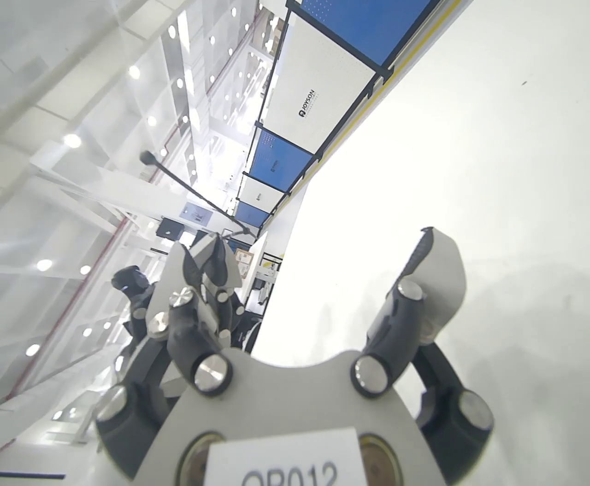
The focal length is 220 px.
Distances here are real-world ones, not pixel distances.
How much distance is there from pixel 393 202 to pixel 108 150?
20.989 feet

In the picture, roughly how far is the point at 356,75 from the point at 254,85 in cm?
630.6

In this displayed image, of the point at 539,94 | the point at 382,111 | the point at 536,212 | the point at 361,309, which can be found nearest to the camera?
the point at 536,212

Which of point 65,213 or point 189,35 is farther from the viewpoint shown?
point 189,35

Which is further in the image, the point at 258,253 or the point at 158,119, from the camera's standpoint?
the point at 158,119

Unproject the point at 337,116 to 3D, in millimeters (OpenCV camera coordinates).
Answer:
(451, -1333, 2378)

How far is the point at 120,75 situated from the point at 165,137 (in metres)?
2.099

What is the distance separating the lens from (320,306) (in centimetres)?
33.2

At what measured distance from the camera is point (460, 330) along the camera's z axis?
0.146 metres

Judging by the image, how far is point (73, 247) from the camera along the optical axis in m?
4.621

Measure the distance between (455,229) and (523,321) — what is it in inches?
3.20

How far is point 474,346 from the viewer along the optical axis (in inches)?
5.32

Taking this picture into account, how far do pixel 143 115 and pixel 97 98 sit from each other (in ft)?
4.712

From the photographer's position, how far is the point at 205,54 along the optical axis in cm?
577.6

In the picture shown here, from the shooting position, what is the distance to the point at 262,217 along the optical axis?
499.1 cm

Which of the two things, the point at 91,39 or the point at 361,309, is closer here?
the point at 361,309

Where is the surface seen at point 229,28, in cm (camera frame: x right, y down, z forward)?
(-200.5, -599.2, 602.3)

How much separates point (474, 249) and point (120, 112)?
649.3 cm

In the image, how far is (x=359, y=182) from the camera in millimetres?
375

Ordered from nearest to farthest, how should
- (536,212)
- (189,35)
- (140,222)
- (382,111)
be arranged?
1. (536,212)
2. (382,111)
3. (189,35)
4. (140,222)

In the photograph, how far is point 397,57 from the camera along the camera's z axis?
1803 millimetres

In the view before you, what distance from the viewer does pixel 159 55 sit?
15.505 ft

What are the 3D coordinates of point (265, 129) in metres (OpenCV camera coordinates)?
(-0.436, -1.401, 2.803)
